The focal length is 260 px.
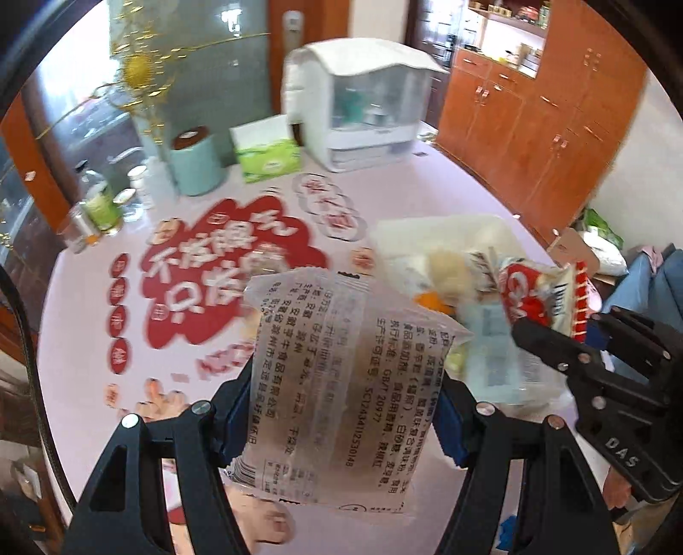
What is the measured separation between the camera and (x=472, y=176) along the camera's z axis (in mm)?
1793

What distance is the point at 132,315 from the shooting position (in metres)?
0.335

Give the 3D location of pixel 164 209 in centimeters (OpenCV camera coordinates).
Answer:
(-39.2, -17.9, 47.4)

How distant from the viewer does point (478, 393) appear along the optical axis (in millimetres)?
274

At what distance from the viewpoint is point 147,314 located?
33.9 cm

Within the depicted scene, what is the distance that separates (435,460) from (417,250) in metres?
0.306

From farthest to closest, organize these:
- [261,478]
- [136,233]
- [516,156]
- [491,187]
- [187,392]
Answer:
1. [491,187]
2. [516,156]
3. [136,233]
4. [187,392]
5. [261,478]

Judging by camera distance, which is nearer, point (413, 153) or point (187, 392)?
point (187, 392)

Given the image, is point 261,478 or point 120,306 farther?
point 120,306

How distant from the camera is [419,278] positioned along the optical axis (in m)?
0.392

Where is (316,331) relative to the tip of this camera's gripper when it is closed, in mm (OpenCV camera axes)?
(-7, -21, -45)

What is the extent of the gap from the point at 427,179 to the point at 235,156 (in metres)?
0.460

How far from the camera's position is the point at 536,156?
3.951 ft

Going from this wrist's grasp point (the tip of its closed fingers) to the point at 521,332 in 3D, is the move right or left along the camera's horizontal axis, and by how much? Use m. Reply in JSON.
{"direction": "right", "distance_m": 0.099}

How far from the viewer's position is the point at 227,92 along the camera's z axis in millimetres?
433

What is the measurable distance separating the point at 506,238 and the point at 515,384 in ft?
0.808

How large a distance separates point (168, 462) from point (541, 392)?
1.576 feet

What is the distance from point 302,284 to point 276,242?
1.148 ft

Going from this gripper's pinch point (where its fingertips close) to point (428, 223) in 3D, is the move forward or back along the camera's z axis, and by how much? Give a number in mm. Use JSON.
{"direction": "forward", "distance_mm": 225}

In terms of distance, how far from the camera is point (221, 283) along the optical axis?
0.377 meters

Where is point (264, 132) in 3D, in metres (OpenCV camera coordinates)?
(-0.163, -0.341, 0.482)

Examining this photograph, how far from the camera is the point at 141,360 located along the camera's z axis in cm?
29.8

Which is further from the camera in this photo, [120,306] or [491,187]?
[491,187]

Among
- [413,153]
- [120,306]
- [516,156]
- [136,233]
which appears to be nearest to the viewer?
[120,306]

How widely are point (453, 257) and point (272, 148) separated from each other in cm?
41.9

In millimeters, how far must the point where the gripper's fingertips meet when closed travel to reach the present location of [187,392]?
272

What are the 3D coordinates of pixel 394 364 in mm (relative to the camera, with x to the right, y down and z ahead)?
(19, 26, 86)
